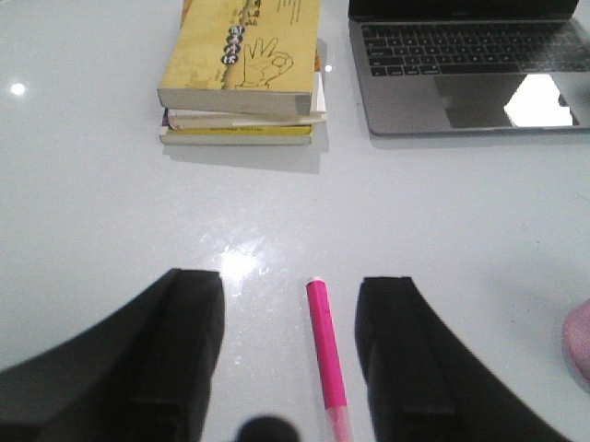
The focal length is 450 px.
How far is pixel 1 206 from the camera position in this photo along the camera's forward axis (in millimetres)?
415

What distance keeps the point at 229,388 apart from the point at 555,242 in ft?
0.993

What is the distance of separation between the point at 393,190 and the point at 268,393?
215 mm

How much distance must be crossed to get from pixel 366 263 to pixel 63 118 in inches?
13.84

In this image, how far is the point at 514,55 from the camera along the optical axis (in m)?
0.544

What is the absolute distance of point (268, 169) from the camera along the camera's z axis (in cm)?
44.6

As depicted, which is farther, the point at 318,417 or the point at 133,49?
the point at 133,49

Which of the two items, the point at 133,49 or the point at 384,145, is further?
the point at 133,49

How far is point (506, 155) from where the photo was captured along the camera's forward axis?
0.462 meters

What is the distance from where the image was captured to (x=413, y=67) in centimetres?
52.8

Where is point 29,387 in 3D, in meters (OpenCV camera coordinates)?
(-0.038, 0.026, 0.064)

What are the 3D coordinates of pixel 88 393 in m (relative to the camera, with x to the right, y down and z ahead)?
(-0.029, 0.027, 0.064)

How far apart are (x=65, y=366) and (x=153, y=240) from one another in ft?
1.108

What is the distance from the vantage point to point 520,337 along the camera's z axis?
35.1 centimetres

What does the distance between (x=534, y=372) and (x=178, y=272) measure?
1.050ft

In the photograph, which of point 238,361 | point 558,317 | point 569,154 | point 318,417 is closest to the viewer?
point 318,417

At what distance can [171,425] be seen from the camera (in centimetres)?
7.5

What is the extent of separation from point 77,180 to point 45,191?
0.029 metres

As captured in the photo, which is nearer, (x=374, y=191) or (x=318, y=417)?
(x=318, y=417)

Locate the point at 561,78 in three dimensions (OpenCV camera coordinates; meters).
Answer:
(0.303, -0.139, 0.520)

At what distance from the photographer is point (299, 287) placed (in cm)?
37.2

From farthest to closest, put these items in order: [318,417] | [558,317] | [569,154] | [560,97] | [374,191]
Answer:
[560,97]
[569,154]
[374,191]
[558,317]
[318,417]

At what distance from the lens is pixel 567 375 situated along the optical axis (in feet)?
1.095
